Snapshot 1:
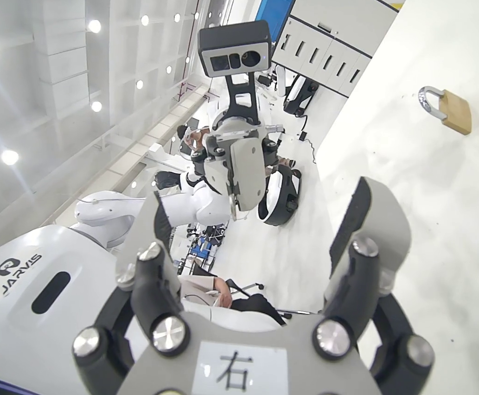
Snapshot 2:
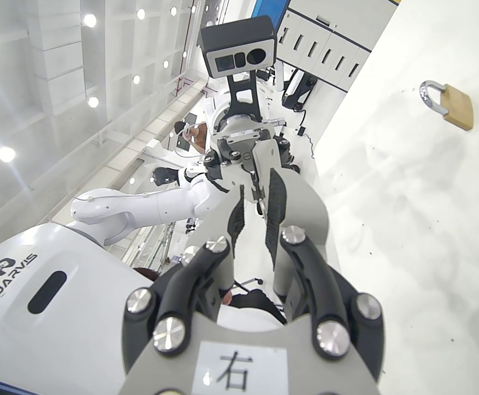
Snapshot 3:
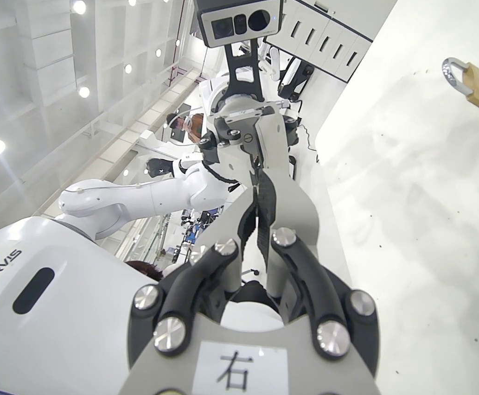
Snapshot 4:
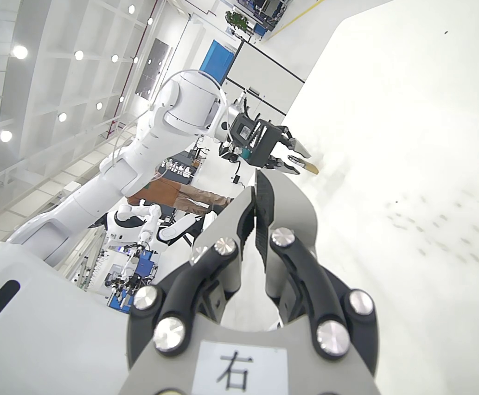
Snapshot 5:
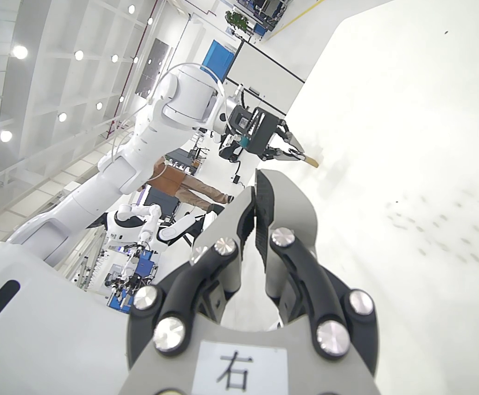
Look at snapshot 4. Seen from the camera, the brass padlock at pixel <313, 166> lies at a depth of 427 millimeters.
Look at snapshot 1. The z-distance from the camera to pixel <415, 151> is 282 millimeters.
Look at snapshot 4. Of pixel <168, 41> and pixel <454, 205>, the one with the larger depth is pixel <168, 41>.
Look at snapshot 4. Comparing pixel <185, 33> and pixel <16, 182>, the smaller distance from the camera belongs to pixel <16, 182>.
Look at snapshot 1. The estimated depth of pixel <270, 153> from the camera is 213 millimeters.
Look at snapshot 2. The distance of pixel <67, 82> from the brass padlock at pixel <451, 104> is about 4639 millimeters.
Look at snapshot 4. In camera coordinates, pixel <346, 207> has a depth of 326 millimeters.
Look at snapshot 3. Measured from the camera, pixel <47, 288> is 327 millimeters away.
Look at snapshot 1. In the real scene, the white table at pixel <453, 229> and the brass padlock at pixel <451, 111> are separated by 124 millimeters, point to point.
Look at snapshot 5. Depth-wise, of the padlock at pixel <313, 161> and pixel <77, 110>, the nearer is the padlock at pixel <313, 161>.
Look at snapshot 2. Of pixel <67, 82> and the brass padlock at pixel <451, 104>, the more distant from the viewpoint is pixel <67, 82>.
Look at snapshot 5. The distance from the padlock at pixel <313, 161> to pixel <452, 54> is 248 millimeters.
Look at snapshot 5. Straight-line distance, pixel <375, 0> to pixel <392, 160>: 2709 millimeters.
